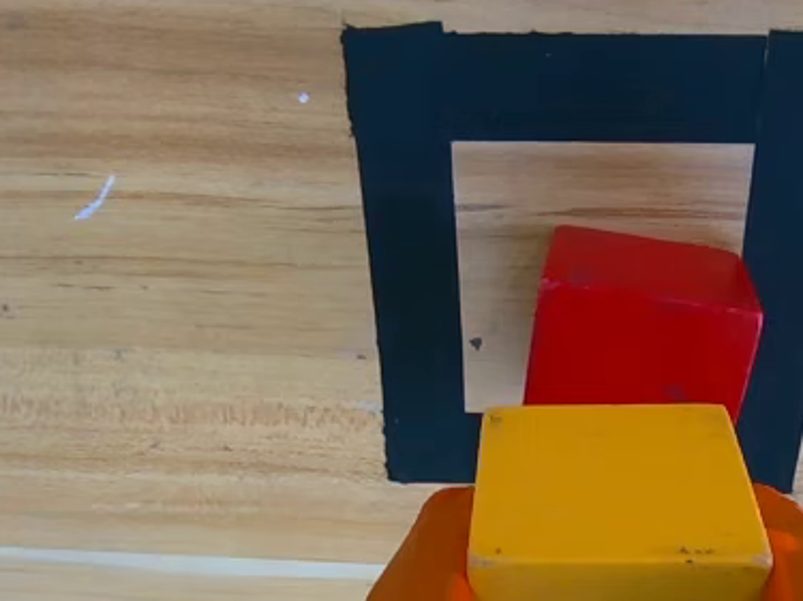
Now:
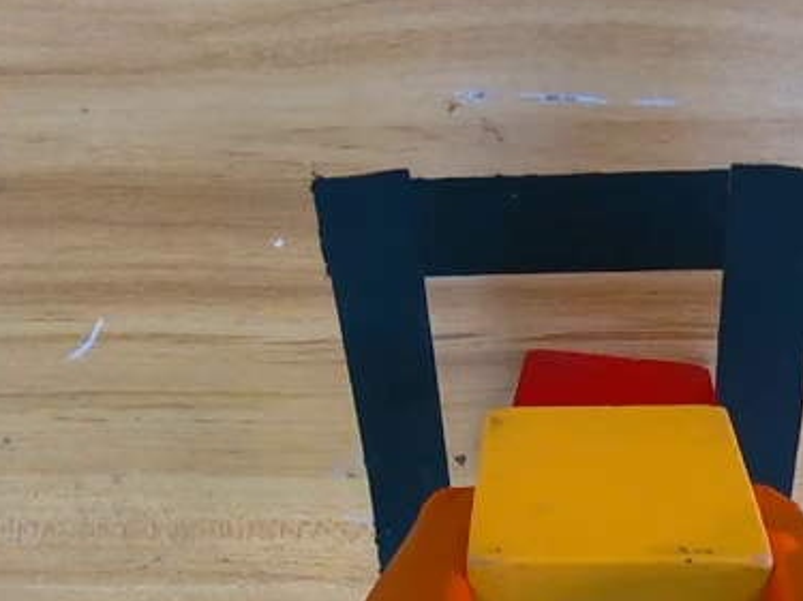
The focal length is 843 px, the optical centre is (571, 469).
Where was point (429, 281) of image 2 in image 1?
[456, 146]
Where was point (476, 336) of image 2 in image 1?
[501, 208]
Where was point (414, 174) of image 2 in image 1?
[447, 27]
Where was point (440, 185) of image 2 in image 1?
[473, 40]
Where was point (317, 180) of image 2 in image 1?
[348, 30]
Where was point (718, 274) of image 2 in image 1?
[749, 150]
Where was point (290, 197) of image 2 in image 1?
[318, 48]
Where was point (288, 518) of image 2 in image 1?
[293, 403]
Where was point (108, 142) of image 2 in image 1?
out of view
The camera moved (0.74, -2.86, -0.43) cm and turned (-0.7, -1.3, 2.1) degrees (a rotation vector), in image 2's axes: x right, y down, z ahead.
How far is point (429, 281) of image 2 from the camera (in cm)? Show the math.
Match in image 1: (456, 146)
Lens distortion: small
Without the rotation = (456, 146) rotated by (0.7, 1.3, -2.1) degrees = (463, 139)
Shift in y = 139 − 281 = -142 px
Pixels from centre = 139 − 469 = -330 px
Depth = (focal length × move down − pixels from centre × move ahead) / shift = (843 × (-2.86) − (-330) × (-0.43)) / (-142) = (-2410.98 − 141.9) / (-142) = -2552.88 / (-142) = 18.0 cm
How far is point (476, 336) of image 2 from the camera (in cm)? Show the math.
Match in image 1: (501, 208)
Lens distortion: small
Without the rotation = (501, 208) rotated by (0.7, 1.3, -2.1) degrees = (510, 200)
Shift in y = 200 − 336 = -136 px
Pixels from centre = 200 − 469 = -269 px
Depth = (focal length × move down − pixels from centre × move ahead) / shift = (843 × (-2.86) − (-269) × (-0.43)) / (-136) = (-2410.98 − 115.67) / (-136) = -2526.65 / (-136) = 18.6 cm
